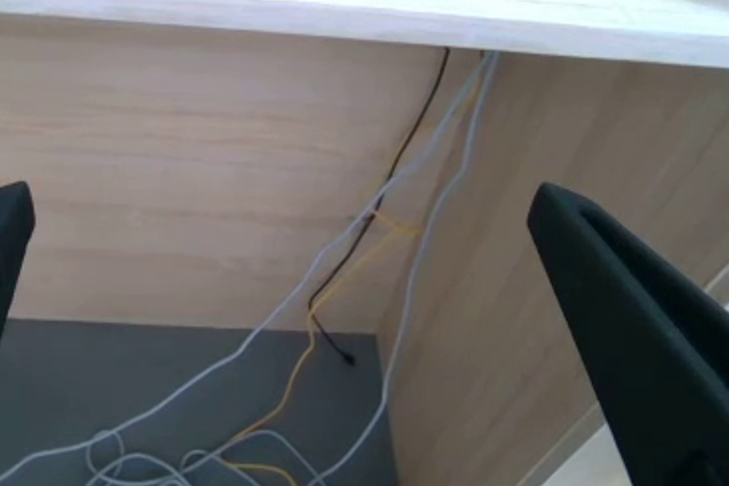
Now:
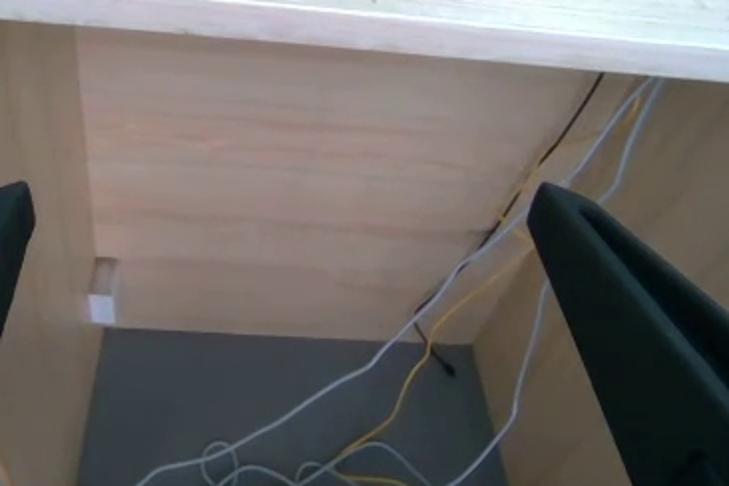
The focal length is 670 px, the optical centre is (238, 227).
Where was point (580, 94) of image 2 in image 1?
[431, 75]
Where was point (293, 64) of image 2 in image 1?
[139, 49]
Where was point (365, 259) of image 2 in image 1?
[250, 247]
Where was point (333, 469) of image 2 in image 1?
[219, 456]
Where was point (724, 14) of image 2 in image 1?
out of view
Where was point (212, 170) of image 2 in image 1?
[79, 157]
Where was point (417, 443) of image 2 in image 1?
[306, 431]
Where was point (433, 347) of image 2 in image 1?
[326, 336]
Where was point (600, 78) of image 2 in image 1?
[446, 58]
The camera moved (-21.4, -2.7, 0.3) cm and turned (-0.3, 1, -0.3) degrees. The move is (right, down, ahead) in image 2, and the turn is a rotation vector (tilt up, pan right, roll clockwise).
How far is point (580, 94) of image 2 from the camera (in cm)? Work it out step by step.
Match in image 1: (431, 75)
Lens distortion: small
Without the rotation = (431, 75) rotated by (0.3, -1, 0.3) degrees = (419, 73)
Parallax in x = 419 − 580 = -161 px
Pixels from centre = 419 − 238 = 181 px
Depth = (focal length × move right − pixels from centre × move ahead) ÷ parallax = (670 × (-21.4) − 181 × 0.3) ÷ (-161) = (-14338 − 54.3) ÷ (-161) = -14392.3 ÷ (-161) = 89.4 cm
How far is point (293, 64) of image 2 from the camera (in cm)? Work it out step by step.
Match in image 1: (139, 49)
Lens distortion: small
Without the rotation = (139, 49) rotated by (0.3, -1, 0.3) degrees = (128, 44)
Parallax in x = 128 − 293 = -165 px
Pixels from centre = 128 − 238 = -110 px
Depth = (focal length × move right − pixels from centre × move ahead) ÷ parallax = (670 × (-21.4) − (-110) × 0.3) ÷ (-165) = (-14338 − (-33)) ÷ (-165) = -14305 ÷ (-165) = 86.7 cm
